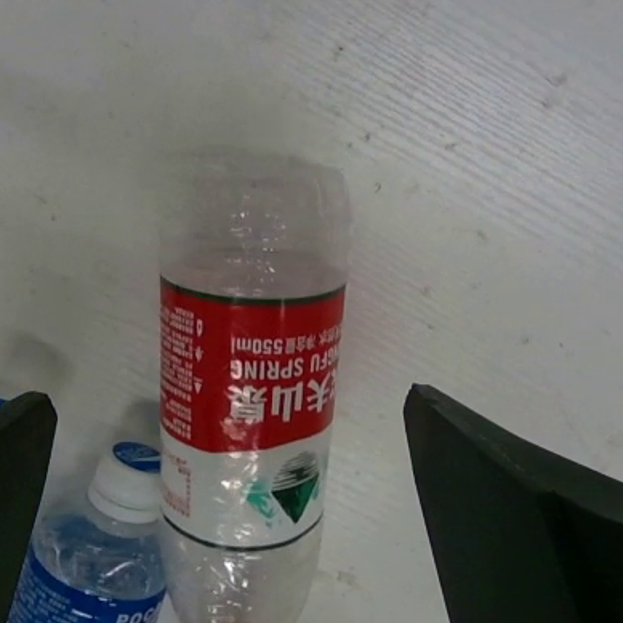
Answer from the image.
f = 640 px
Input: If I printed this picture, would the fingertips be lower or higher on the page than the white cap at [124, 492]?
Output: In the picture, the fingertips appear higher than the white cap at [124, 492].
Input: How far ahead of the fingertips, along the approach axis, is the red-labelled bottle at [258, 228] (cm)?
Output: Approx. 10.4 centimeters.
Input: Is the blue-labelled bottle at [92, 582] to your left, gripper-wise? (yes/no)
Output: yes
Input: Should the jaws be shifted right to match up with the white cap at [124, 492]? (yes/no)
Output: no
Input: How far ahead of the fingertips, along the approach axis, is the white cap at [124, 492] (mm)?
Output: 27 millimeters along the approach axis.
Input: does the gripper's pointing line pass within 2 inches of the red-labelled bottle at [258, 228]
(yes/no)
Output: yes
